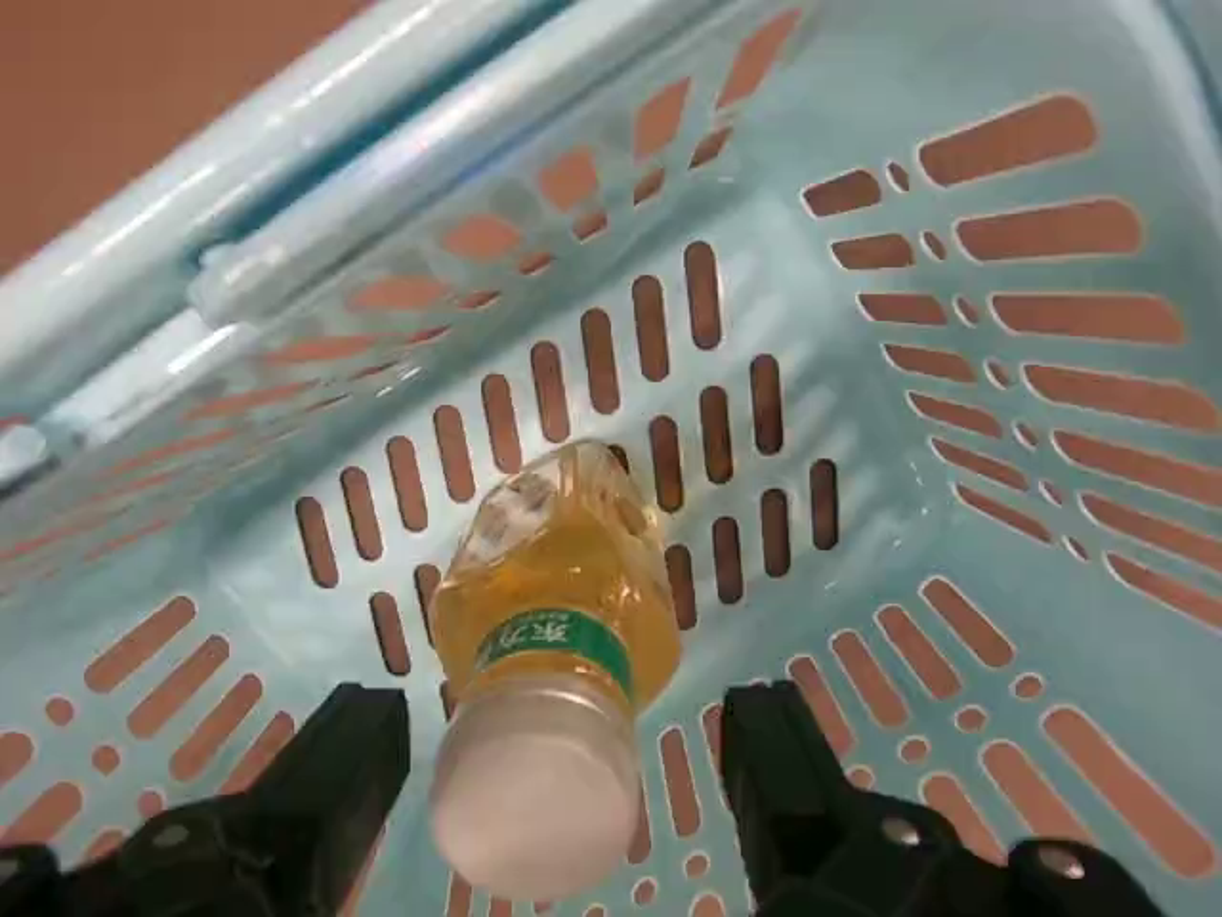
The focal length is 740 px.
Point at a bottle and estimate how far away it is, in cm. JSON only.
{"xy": [554, 610], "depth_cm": 17.6}
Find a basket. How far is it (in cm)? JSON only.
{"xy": [867, 266], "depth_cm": 22.5}
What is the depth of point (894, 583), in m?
0.286
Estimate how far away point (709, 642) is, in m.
0.305
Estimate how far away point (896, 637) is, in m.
0.265
